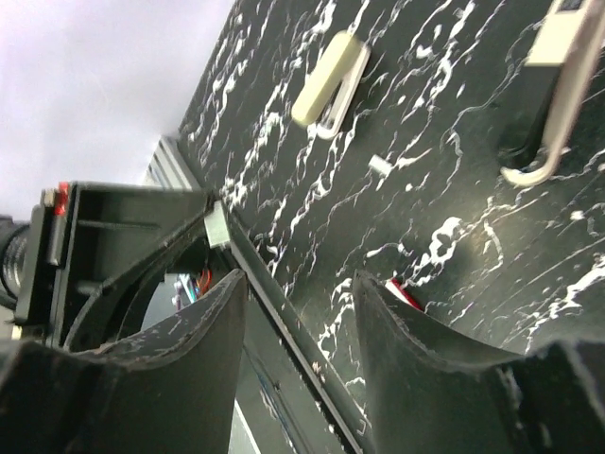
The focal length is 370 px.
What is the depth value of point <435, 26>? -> Depth: 13.8 inches.
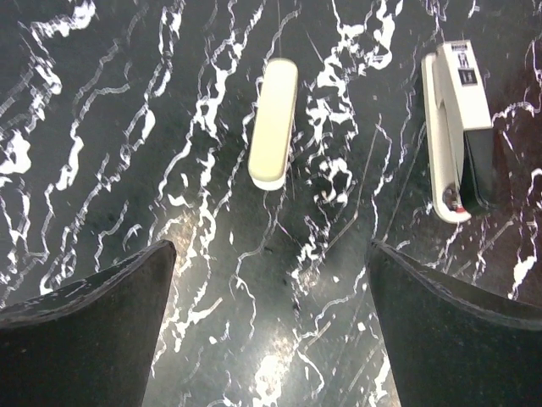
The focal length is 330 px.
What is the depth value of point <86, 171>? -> Depth: 12.3 inches.
